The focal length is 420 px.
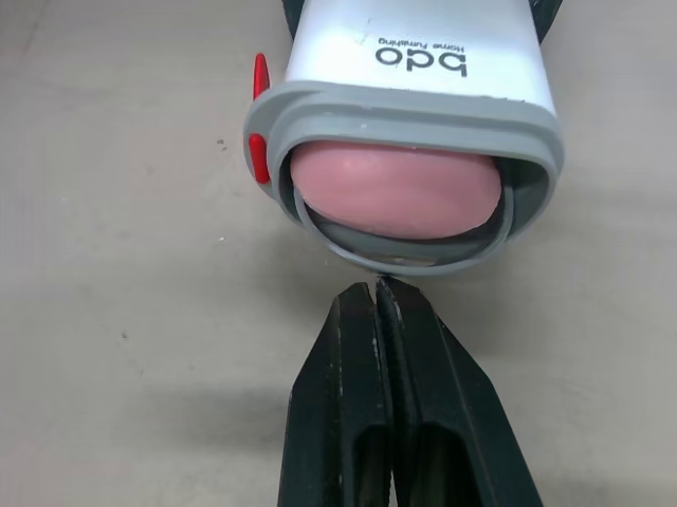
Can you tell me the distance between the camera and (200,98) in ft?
0.47

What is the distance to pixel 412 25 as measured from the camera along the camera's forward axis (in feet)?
0.32

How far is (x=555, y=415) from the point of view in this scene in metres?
0.11

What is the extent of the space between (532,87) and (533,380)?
7.5 centimetres

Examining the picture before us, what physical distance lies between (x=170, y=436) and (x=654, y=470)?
12.3cm

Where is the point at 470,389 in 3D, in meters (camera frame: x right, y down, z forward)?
(0.020, 0.021, 0.063)

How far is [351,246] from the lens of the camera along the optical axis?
0.09 meters

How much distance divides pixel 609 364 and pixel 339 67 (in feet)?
0.35

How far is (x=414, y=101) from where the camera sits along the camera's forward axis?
82 millimetres

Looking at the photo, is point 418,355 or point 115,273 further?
point 115,273

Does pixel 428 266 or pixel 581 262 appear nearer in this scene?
pixel 428 266

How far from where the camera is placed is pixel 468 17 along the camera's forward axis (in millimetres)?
100

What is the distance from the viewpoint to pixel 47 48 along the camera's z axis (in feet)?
0.48

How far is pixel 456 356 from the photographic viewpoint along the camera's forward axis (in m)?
0.07

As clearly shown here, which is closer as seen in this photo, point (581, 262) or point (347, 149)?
point (347, 149)

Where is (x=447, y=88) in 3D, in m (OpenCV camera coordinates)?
(0.022, -0.034, 0.085)

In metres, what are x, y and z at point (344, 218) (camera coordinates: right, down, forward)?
(0.001, -0.008, 0.087)

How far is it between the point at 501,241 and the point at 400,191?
28mm

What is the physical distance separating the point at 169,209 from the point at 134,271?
21 mm

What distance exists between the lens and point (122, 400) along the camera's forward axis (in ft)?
0.34

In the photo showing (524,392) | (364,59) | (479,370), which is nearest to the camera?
(479,370)

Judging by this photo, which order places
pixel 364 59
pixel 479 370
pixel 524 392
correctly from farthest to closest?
pixel 524 392
pixel 364 59
pixel 479 370

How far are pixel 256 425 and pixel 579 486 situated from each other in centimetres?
8.2
